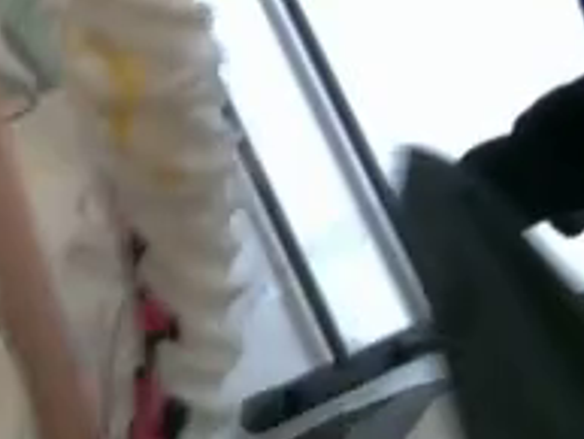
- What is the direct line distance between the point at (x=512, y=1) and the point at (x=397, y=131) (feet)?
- 1 foot.
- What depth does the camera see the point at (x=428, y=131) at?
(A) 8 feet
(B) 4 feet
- B
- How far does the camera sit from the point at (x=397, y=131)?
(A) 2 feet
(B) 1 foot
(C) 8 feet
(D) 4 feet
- D
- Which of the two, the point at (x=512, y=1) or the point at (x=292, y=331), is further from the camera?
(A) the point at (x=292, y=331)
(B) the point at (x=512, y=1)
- B
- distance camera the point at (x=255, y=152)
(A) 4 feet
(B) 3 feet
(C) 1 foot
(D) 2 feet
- A
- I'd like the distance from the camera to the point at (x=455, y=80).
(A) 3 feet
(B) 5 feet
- B
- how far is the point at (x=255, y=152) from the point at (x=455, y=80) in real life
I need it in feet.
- 1 foot.
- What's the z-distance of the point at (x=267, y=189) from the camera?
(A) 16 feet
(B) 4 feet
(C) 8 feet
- B
